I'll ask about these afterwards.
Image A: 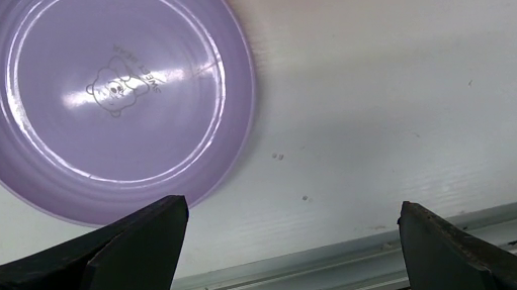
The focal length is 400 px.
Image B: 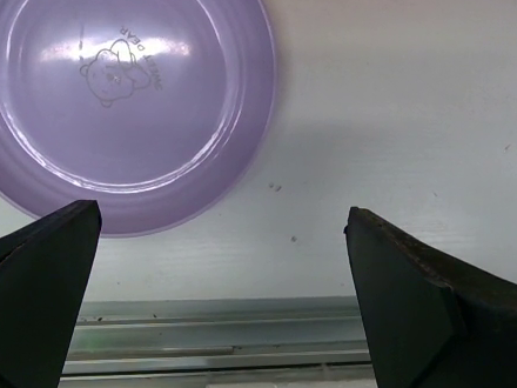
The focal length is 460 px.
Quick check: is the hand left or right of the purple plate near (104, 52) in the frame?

Right

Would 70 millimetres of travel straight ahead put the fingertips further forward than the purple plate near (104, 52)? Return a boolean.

False

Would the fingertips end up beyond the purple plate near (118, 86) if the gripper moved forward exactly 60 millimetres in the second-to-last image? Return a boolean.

False

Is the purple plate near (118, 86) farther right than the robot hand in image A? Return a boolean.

False

